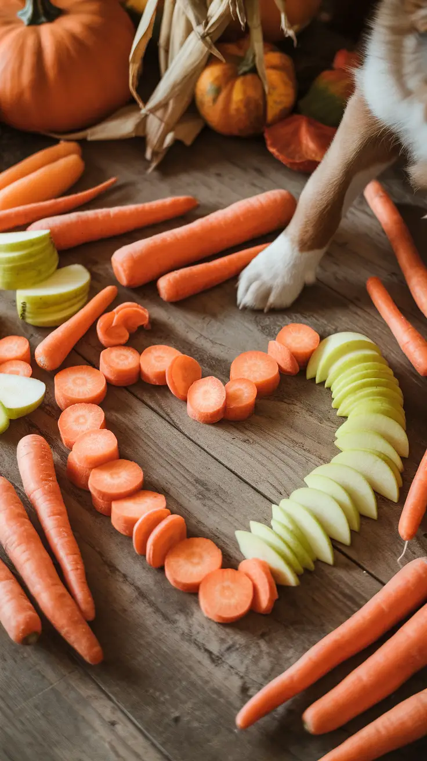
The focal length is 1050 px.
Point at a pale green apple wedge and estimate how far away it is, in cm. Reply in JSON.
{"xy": [377, 428], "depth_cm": 80.1}
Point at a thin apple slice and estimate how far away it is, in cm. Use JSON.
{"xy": [371, 471], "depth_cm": 77.8}
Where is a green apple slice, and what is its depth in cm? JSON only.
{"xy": [351, 486], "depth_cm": 76.8}
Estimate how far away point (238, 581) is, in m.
0.72
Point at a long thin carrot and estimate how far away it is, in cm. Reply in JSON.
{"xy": [54, 516], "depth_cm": 74.9}
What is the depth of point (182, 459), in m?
0.81
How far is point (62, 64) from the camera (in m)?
1.03
